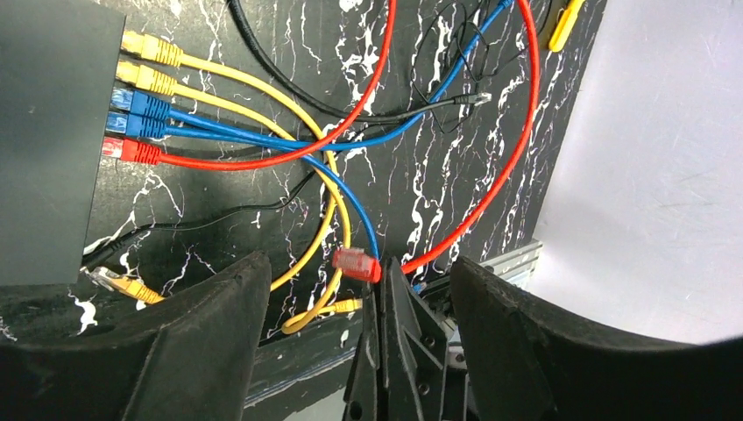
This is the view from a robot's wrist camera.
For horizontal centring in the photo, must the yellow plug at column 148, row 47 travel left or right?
right
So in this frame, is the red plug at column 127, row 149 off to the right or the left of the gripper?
left
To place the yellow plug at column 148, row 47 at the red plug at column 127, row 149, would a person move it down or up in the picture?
down
